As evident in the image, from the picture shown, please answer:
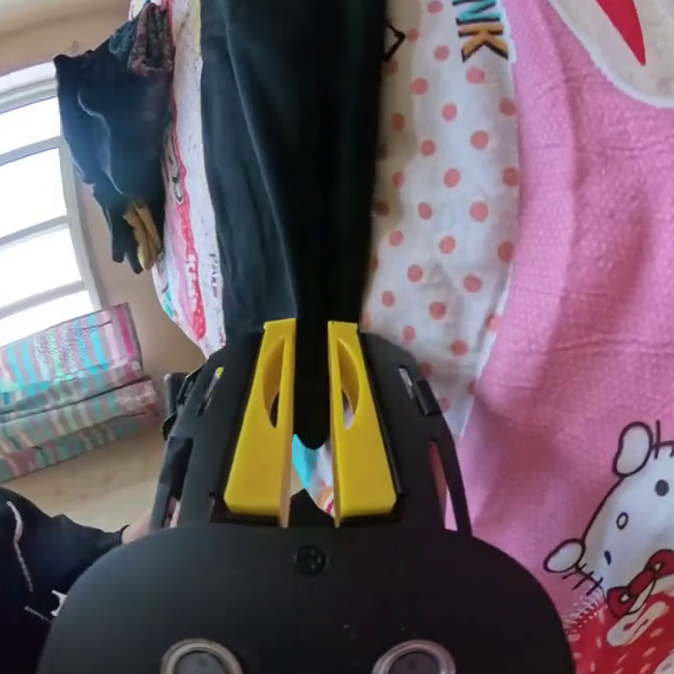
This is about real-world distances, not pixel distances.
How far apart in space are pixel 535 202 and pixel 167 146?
574 millimetres

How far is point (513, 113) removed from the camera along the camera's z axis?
77 millimetres

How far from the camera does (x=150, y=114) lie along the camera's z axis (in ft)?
1.115

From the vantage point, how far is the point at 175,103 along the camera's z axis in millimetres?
316

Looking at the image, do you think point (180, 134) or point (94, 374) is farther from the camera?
point (94, 374)

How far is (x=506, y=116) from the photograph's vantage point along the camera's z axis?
0.080 m

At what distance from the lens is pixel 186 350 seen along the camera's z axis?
5.146ft

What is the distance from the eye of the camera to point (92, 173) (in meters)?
0.404

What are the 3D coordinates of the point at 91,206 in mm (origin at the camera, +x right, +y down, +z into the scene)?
(-1200, -655, 1009)

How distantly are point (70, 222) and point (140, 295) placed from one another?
1.968 ft

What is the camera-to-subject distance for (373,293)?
0.516ft

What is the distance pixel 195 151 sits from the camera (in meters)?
0.300

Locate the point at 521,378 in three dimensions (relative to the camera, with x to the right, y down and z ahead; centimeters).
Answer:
(7.9, 1.7, 10.9)

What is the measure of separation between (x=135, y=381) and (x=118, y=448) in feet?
1.884

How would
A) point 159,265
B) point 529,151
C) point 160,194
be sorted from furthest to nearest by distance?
point 159,265 → point 160,194 → point 529,151

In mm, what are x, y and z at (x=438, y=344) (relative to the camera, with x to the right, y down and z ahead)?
(50, 4, 139)

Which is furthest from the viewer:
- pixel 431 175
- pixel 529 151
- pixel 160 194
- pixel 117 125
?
pixel 160 194

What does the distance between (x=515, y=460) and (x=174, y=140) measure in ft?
1.860

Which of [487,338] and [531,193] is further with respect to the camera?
[487,338]

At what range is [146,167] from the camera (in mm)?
440

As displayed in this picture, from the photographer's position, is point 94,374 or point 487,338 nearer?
point 487,338

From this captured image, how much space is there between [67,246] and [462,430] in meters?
1.946

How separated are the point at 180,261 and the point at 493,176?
0.602 metres
